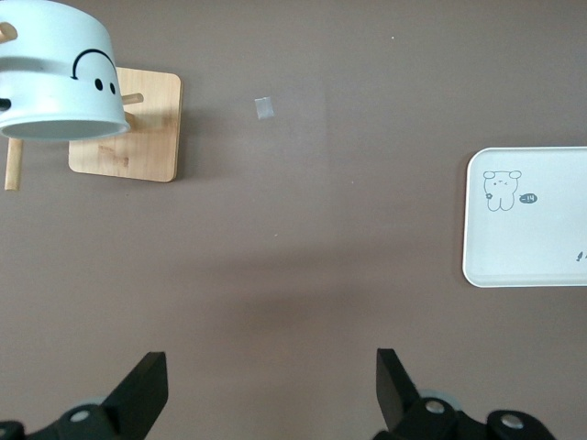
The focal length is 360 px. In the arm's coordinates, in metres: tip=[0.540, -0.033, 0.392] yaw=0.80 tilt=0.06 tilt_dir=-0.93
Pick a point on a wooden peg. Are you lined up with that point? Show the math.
Wooden peg: at (15, 144)
Where the gripper would land: (292, 226)
Error right in the image ≈ -0.237 m
Error up in the image ≈ 0.112 m
Image right, in the arm's axes = (cos(yaw), sin(yaw)) = (cos(0.80), sin(0.80)) = (0.697, 0.717)
Image up, in the arm's axes = (-sin(yaw), cos(yaw)) = (-0.717, 0.697)
Move = error right × image right + error up × image up = -0.237 × (0.697, 0.717) + 0.112 × (-0.717, 0.697) = (-0.245, -0.092) m
New position = tip + move = (0.540, -0.033) + (-0.245, -0.092) = (0.295, -0.125) m
Length of the move = √((-0.245)² + (-0.092)²) = 0.262 m
Lined up (within 0.02 m)? 0.262 ≥ 0.02, so no
